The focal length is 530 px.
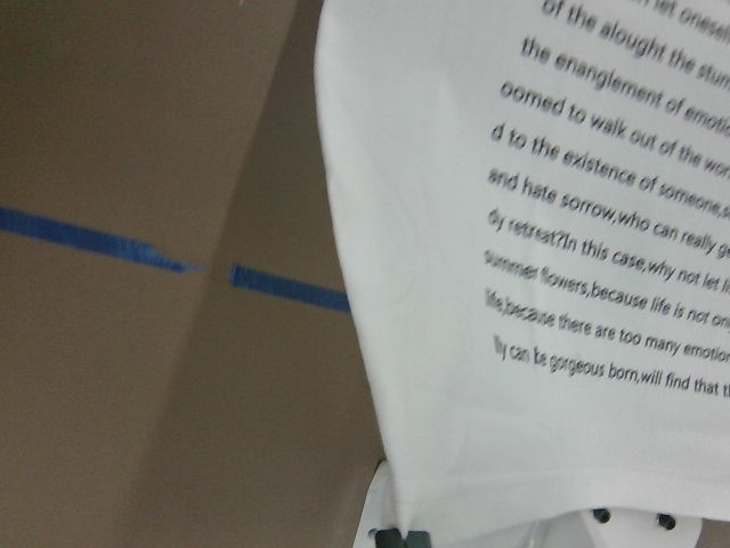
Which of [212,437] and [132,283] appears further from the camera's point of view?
[212,437]

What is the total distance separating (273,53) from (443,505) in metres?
0.213

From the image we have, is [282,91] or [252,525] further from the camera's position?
[252,525]

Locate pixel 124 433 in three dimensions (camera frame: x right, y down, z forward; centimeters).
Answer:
(-12.2, 7.9, 26.9)

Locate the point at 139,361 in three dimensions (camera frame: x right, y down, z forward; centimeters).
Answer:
(-11.2, 4.2, 26.4)

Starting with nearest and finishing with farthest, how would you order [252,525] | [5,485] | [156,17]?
[156,17] < [5,485] < [252,525]

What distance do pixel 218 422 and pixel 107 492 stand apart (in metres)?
0.065

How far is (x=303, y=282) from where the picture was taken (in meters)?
0.278

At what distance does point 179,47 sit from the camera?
241 mm

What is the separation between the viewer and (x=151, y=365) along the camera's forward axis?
0.266 m

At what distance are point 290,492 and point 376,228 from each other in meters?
0.166

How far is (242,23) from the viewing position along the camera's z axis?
246 millimetres

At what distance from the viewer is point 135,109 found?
24.2 cm

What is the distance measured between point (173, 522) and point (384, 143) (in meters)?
0.227

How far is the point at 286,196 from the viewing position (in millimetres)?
267

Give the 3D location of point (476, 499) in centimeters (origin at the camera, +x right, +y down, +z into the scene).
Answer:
(4.6, 9.2, 22.0)

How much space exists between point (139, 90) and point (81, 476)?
192 millimetres

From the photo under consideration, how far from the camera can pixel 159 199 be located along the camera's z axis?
25.2 centimetres

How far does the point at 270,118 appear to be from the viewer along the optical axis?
0.846 ft

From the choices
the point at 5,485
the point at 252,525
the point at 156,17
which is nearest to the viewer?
the point at 156,17

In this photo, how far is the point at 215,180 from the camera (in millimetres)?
257

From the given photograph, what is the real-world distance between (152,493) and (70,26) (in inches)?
9.00

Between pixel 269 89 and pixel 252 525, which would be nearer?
pixel 269 89
